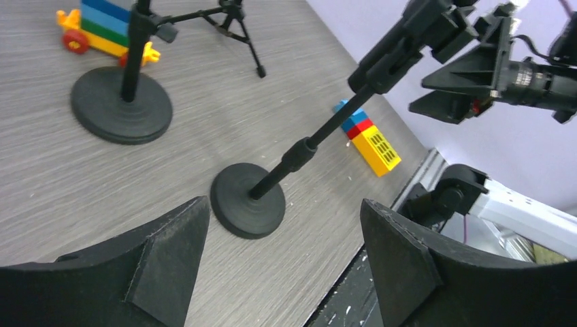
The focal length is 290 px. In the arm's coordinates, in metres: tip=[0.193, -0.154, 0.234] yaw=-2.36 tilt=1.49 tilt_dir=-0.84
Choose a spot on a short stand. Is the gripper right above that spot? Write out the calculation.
Short stand: at (123, 112)
Where the gripper would land: (173, 285)
Gap right in the image ~ -0.103 m
Gap up in the image ~ 0.180 m
Image right, in the arm's axes = (cos(yaw), sin(yaw)) = (cos(-2.36), sin(-2.36)) = (-0.710, -0.704)
Image up, in the arm's axes = (-sin(yaw), cos(yaw)) = (0.704, -0.710)
Move = gap right * image right + gap up * image up = -0.103 * (-0.710, -0.704) + 0.180 * (0.704, -0.710) = (0.200, -0.055) m
New position = tip + move = (0.193, -0.154) + (0.200, -0.055) = (0.393, -0.209) m
Length of the move = sqrt(0.200**2 + (-0.055)**2) = 0.207 m
Lined up (within 0.02 m)? 0.207 >= 0.02, so no
